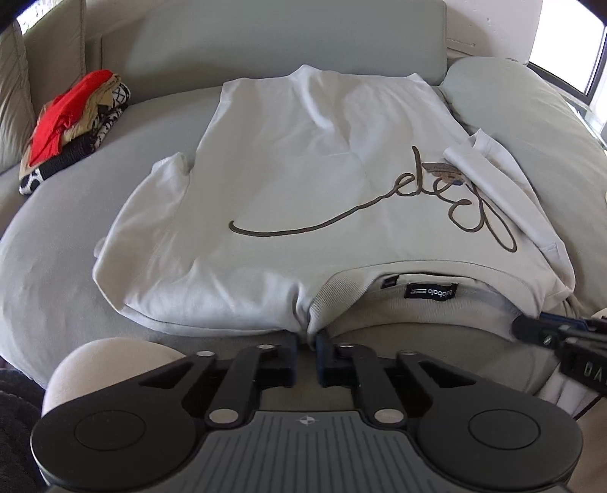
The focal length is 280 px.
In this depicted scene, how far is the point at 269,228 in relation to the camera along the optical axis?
225 millimetres

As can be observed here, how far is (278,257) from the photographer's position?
206 mm

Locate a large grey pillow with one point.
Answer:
(531, 121)

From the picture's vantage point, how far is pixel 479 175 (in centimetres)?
26.4

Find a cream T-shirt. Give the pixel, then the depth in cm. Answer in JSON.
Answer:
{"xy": [288, 182], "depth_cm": 26.9}

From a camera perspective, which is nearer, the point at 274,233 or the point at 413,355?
the point at 413,355

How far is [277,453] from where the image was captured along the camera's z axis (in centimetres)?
4.8

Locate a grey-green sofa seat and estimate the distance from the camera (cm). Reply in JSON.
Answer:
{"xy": [76, 242], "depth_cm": 22.7}

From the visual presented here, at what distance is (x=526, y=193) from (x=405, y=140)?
172mm

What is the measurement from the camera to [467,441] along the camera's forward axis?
0.149 feet

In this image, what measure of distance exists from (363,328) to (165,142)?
1.211ft

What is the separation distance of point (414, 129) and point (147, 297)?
38.6 cm

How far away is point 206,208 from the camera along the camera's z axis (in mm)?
240

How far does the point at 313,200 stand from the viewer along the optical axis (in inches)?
9.75

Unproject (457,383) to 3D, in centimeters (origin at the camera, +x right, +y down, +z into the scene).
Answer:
(4.6, 3.6, 7.3)

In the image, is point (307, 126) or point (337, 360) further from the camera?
point (307, 126)

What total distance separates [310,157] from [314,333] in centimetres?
22.2

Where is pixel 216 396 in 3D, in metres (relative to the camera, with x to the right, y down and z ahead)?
(-0.024, 0.035, 0.067)

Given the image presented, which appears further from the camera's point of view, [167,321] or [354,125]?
[354,125]

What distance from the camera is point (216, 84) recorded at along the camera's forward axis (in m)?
0.511
